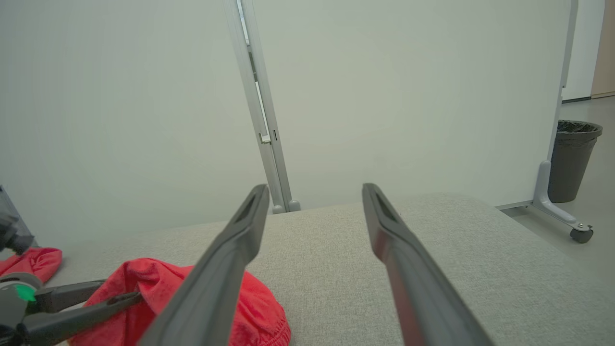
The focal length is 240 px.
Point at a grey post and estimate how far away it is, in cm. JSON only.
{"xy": [259, 120], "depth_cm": 71.9}
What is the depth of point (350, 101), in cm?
70.9
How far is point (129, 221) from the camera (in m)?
0.801
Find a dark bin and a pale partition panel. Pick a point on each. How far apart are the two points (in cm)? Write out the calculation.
Dark bin: at (574, 158), depth ≈ 77.0 cm
Pale partition panel: at (384, 96), depth ≈ 70.5 cm
Gap across the image ≈ 71.0 cm
Depth gap = 77.0 - 70.5 = 6.5 cm
Total distance = sqrt(gap across the image^2 + depth gap^2) = sqrt(71.0^2 + 6.5^2) = 71.3 cm
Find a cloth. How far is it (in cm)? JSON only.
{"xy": [262, 312], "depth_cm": 21.3}
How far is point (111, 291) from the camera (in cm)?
19.6
